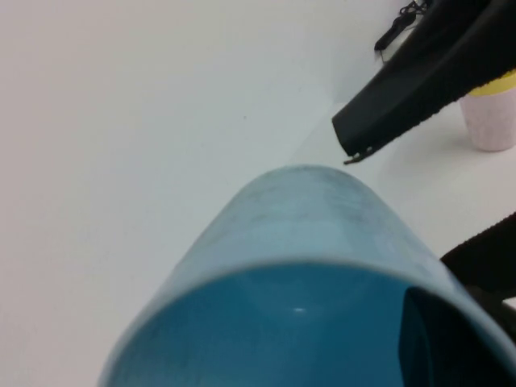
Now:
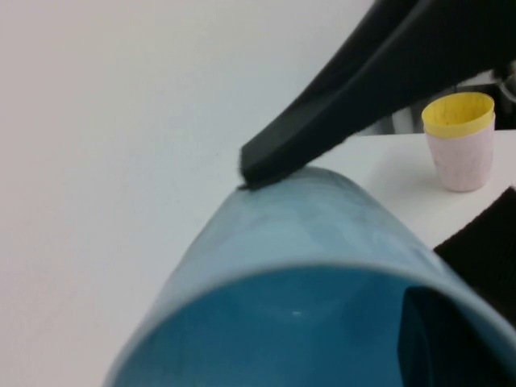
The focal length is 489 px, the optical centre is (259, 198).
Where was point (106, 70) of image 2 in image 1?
[159, 29]
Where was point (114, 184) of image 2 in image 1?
[166, 143]
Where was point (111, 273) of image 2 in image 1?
[165, 229]
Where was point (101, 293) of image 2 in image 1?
[155, 248]
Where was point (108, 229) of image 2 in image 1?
[162, 187]
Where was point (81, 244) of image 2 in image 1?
[137, 200]
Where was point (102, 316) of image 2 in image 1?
[157, 270]
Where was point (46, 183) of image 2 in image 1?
[105, 140]
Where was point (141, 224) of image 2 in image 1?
[192, 183]
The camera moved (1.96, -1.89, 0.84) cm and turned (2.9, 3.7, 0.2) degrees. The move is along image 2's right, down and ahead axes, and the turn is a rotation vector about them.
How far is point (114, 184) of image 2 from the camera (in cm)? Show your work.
Same point in image 1: (166, 143)
Lens distortion: small
Corrected for the turn = (166, 143) rotated by (-2.9, -3.7, -0.2) degrees = (133, 168)
Shift in x = 133 - 114 = 19 px
Pixels from centre = 133 - 259 = -126 px
Depth = (focal length * move right - pixels from centre * move ahead) / shift = (489 * 1.96 - (-126) * 0.84) / 19 = (958.44 - (-105.84)) / 19 = 1064.28 / 19 = 56.0 cm
